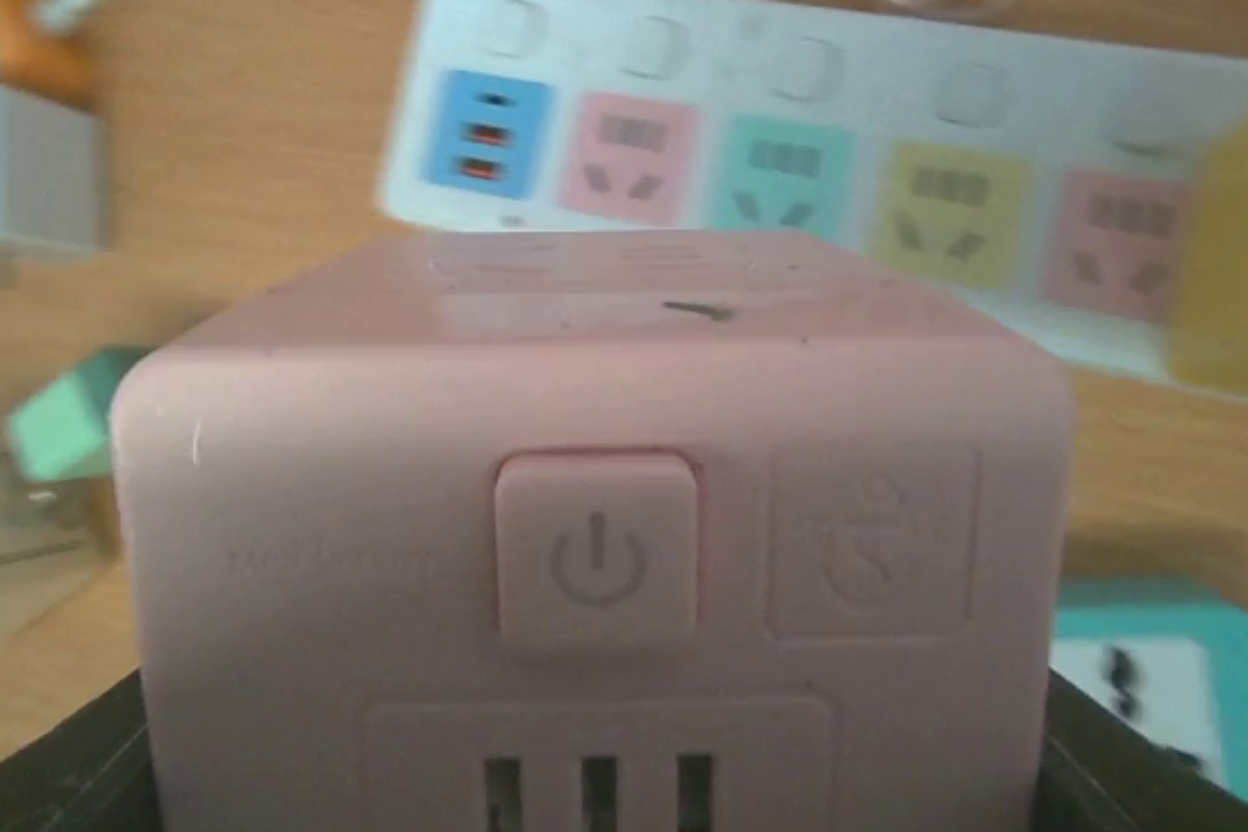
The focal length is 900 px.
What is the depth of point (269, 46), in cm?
31.0
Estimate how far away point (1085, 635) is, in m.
0.21
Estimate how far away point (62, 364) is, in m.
0.32
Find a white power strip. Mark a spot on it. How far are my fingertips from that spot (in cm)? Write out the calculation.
Where the fingertips would meet: pixel (601, 635), depth ≈ 9.5 cm
White power strip: pixel (1014, 167), depth ≈ 22.0 cm
Ahead = object depth - fingertip depth = 22.0 - 9.5 = 12.5 cm
Right of the fingertips ≈ 10.3 cm
Down from the fingertips ≈ -7.1 cm
Distance = √(ahead² + right² + down²) = √(12.5² + 10.3² + (-7.1)²) = 17.7 cm
